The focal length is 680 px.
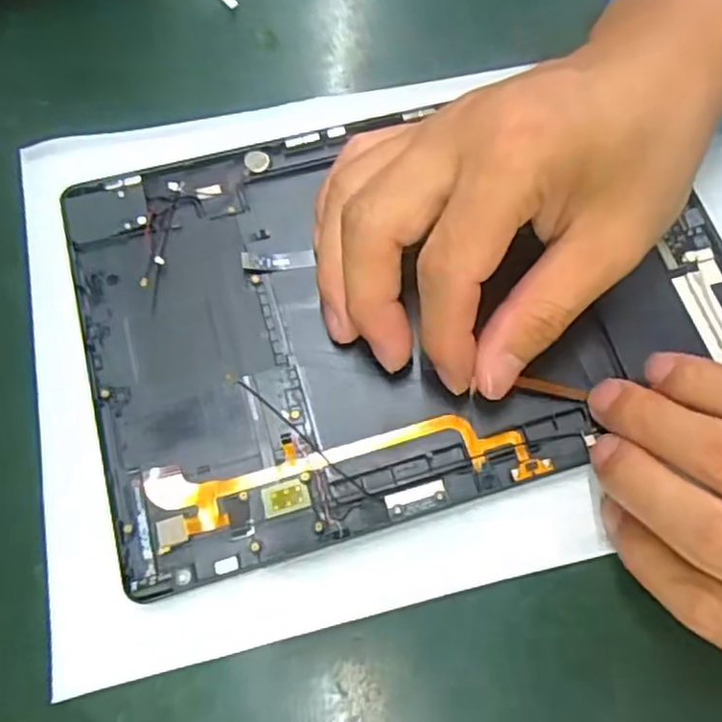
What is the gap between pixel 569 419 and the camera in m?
0.23

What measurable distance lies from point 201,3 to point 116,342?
0.16 meters

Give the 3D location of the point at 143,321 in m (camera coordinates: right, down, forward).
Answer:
(-0.078, -0.014, 0.249)

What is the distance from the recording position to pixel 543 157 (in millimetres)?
192

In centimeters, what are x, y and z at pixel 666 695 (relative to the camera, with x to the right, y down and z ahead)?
(9.5, 10.3, 20.9)

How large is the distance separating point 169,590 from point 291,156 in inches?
6.52

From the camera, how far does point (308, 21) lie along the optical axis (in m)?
0.30

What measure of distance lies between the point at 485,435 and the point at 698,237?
11.8 centimetres

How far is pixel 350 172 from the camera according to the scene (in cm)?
22.7

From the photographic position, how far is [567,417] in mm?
234

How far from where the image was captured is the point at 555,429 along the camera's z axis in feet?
0.77

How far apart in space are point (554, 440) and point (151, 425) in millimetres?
137

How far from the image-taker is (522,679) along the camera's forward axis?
0.690ft

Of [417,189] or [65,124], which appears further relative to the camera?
[65,124]

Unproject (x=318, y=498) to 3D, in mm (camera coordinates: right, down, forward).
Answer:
(-14, 45, 224)

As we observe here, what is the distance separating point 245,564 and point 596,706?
117mm

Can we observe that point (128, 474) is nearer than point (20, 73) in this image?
Yes

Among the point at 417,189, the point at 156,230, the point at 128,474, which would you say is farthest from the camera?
the point at 156,230

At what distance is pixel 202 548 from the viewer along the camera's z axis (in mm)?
218

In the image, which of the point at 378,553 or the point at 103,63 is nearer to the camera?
the point at 378,553

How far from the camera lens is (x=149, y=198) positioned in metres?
0.26

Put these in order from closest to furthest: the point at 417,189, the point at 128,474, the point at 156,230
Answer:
the point at 417,189 → the point at 128,474 → the point at 156,230

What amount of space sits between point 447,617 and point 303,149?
181 millimetres
